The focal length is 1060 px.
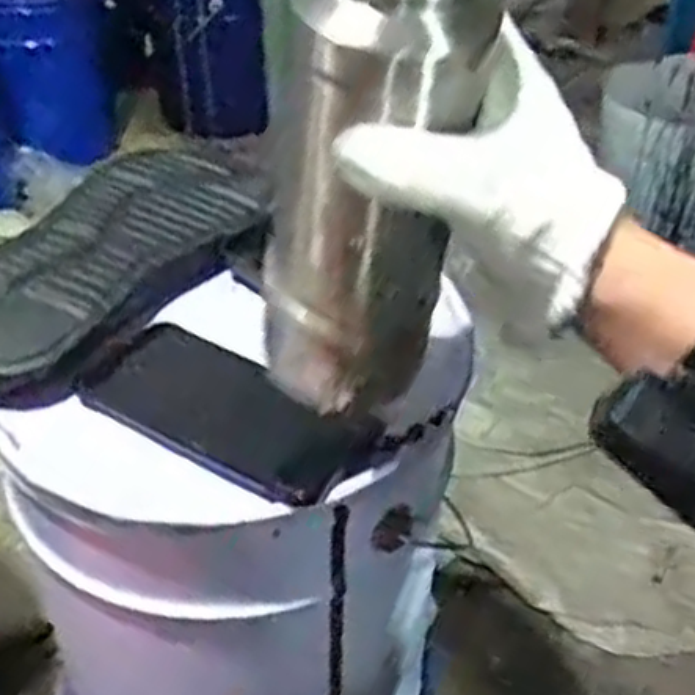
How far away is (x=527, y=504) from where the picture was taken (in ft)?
4.678

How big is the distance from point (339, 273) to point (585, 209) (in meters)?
0.110

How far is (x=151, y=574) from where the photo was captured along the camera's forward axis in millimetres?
574

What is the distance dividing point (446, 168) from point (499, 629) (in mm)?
1022

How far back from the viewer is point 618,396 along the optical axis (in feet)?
1.328

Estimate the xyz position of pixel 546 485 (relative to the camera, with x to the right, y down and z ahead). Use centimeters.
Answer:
(27.4, 19.0, 144.2)

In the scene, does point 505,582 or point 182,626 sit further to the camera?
point 505,582

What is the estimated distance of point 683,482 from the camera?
0.408 m

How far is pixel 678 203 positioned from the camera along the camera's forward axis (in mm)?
1842

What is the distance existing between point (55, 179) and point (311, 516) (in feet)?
5.207

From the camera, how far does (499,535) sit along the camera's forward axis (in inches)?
55.02

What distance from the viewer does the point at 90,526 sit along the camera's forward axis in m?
0.562

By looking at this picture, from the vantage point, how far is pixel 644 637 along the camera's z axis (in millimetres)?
1286

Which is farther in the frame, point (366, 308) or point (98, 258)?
point (98, 258)

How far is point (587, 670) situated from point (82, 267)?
2.958ft

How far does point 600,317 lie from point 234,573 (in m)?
0.253

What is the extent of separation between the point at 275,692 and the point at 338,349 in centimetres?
30.6

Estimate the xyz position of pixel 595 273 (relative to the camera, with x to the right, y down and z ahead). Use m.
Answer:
(0.098, -0.029, 0.411)

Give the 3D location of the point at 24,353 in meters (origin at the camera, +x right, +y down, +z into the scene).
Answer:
(-0.177, 0.003, 0.593)

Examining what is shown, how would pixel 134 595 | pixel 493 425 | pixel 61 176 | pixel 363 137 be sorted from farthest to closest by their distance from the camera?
pixel 61 176 > pixel 493 425 > pixel 134 595 > pixel 363 137

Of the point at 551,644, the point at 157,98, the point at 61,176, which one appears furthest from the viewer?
the point at 157,98

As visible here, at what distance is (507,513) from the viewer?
4.652 ft

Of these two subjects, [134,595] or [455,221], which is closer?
[455,221]
